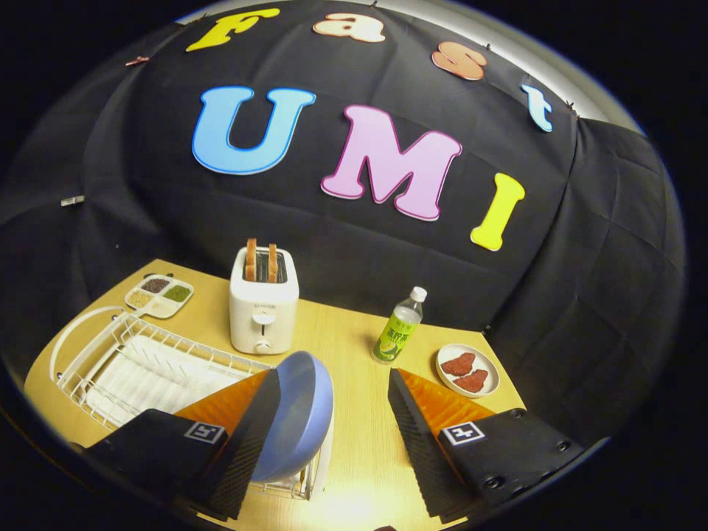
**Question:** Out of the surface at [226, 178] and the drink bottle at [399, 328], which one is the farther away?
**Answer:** The surface at [226, 178].

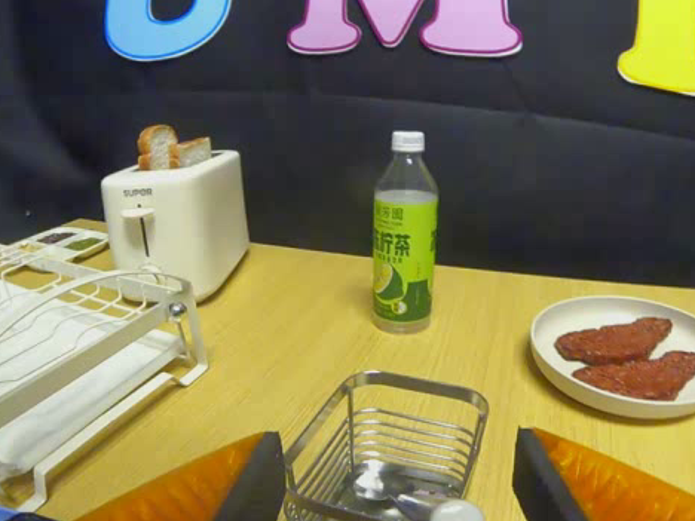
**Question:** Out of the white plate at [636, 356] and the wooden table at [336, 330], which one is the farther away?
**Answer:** The wooden table.

